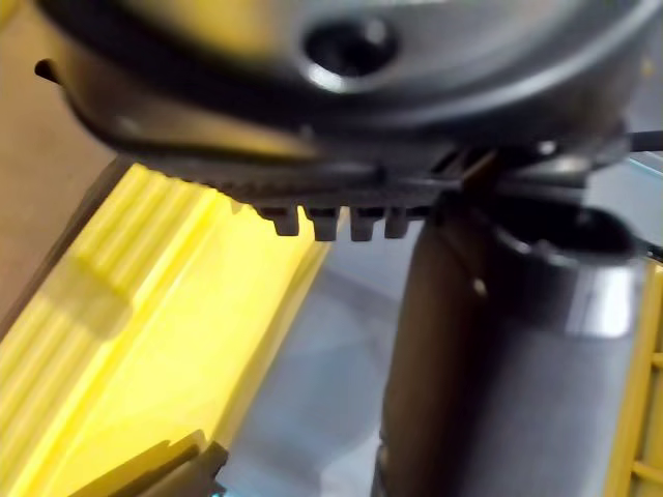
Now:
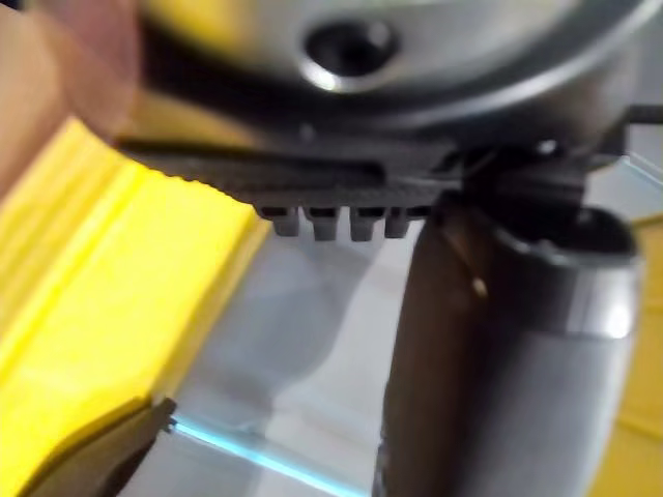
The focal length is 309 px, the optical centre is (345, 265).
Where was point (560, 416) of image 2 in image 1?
moved
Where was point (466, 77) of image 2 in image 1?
moved
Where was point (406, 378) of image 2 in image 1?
on the gripper
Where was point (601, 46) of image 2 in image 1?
moved
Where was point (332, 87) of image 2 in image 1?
moved
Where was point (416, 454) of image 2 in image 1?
on the gripper
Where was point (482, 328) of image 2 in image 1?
on the gripper
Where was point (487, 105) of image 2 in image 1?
moved
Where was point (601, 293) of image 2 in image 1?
moved
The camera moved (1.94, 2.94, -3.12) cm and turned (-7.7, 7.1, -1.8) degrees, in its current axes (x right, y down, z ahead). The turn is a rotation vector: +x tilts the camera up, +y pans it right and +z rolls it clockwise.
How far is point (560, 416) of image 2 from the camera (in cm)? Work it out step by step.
Same point in image 1: it moved, so can't triangulate
Depth by eye ≈ 4.6 cm
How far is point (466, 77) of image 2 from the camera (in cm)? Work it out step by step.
Same point in image 1: it moved, so can't triangulate
Depth by eye ≈ 4.5 cm
